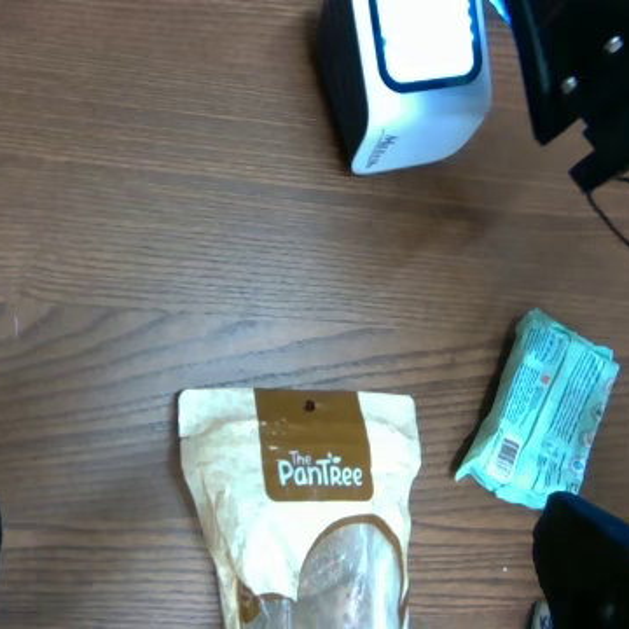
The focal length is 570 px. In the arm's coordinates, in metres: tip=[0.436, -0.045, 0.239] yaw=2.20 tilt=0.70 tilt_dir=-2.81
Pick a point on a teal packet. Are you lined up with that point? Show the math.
Teal packet: at (526, 460)
Going straight down, the gripper lands at: (154, 457)
Error right in the image ≈ 0.231 m
Error up in the image ≈ 0.000 m
Image right, in the arm's axes = (cos(yaw), sin(yaw)) = (cos(2.20), sin(2.20)) = (-0.589, 0.808)
Image up, in the arm's axes = (-sin(yaw), cos(yaw)) = (-0.808, -0.589)
Move = error right × image right + error up × image up = 0.231 × (-0.589, 0.808) + 0.000 × (-0.808, -0.589) = (-0.136, 0.187) m
Goal = tip + move = (0.436, -0.045) + (-0.136, 0.187) = (0.300, 0.142) m
Length of the move = √((-0.136)² + 0.187²) = 0.231 m
Lined up (within 0.02 m)? 0.231 ≥ 0.02, so no
